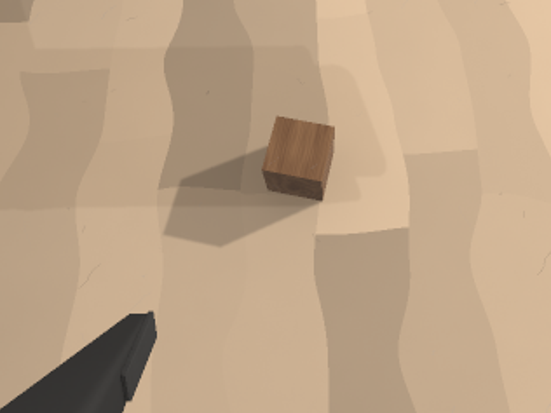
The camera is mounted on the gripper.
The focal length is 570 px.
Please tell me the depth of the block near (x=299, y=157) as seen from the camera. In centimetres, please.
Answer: Roughly 20.3 cm.
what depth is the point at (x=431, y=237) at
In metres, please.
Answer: Looks like 0.212 m.
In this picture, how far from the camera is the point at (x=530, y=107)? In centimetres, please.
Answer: The camera is 22.5 cm from the point at (x=530, y=107).
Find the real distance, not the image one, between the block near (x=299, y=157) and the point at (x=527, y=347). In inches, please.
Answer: Around 4.0 in, point to point.
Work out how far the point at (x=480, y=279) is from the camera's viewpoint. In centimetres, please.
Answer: Looks like 20.6 cm.
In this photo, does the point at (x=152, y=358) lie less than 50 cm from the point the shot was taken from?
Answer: Yep.
